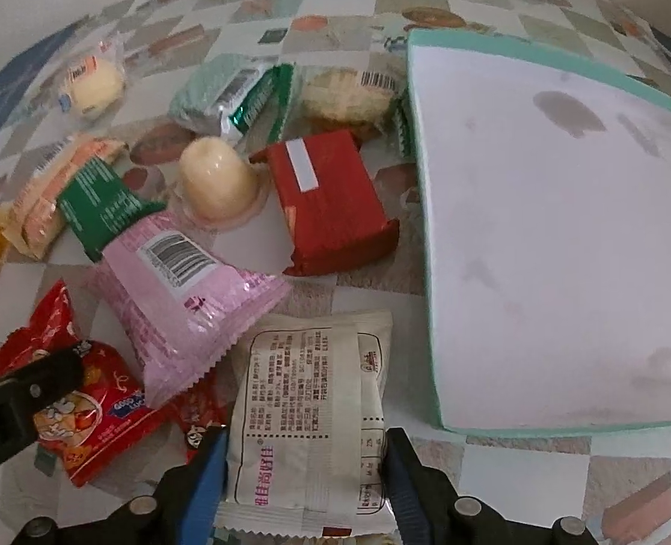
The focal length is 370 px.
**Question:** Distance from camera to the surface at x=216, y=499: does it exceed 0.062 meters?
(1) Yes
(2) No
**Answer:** (1) Yes

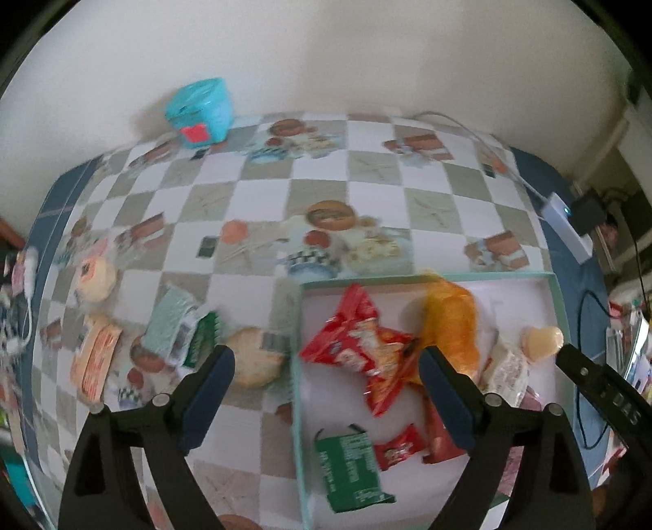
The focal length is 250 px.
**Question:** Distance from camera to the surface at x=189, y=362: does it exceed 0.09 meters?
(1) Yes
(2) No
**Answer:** (1) Yes

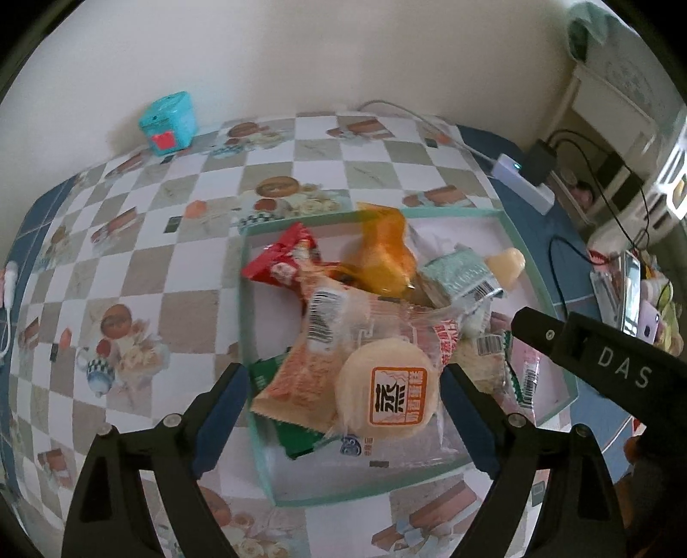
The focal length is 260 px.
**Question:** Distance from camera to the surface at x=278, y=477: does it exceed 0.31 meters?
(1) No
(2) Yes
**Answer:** (1) No

